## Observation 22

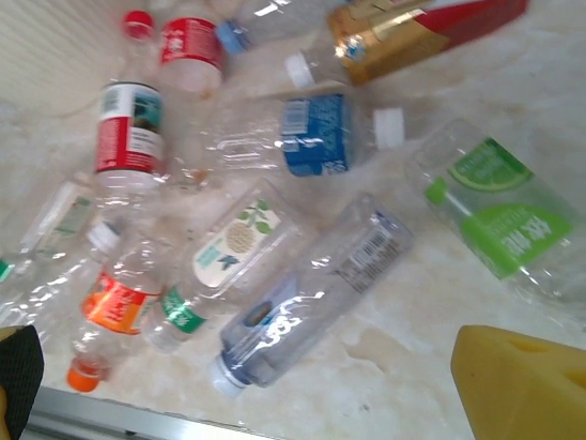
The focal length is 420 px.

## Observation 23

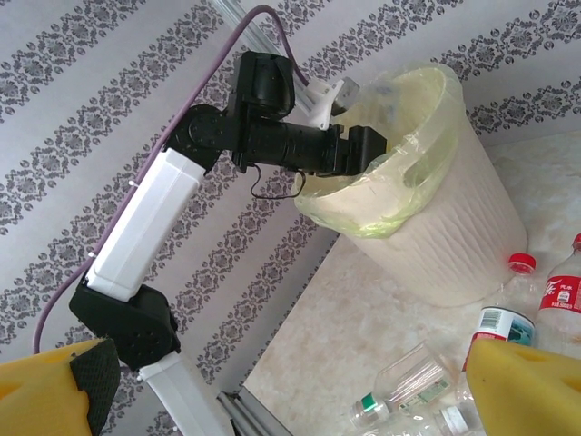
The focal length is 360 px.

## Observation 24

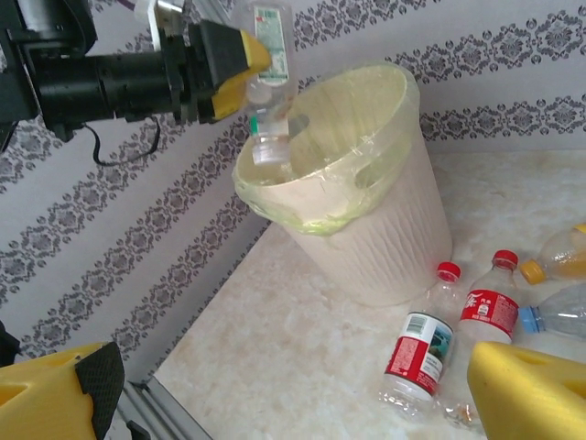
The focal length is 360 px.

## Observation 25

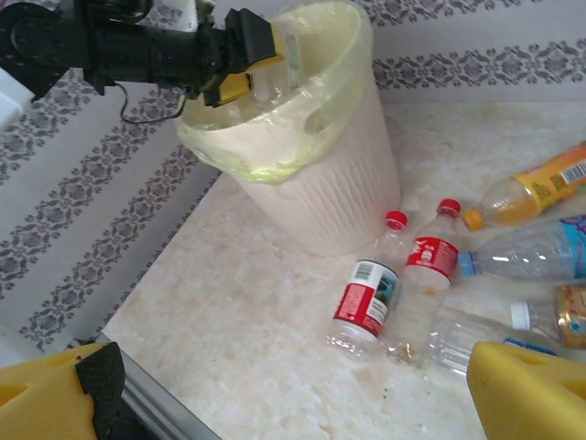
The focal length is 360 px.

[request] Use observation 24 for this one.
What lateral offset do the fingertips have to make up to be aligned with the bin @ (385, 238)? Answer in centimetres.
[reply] 12.2 cm right.
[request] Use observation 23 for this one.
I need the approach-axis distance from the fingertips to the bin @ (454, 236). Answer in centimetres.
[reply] Roughly 35.0 cm.
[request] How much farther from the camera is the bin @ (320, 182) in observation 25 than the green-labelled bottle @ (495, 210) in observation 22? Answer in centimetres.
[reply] 20.2 cm.
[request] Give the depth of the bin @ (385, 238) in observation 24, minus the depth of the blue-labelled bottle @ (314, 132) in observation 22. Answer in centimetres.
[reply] 16.3 cm.
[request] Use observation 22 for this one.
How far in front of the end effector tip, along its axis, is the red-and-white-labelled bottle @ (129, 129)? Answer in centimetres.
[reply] Roughly 30.9 cm.
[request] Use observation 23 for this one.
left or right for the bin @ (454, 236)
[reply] Right.
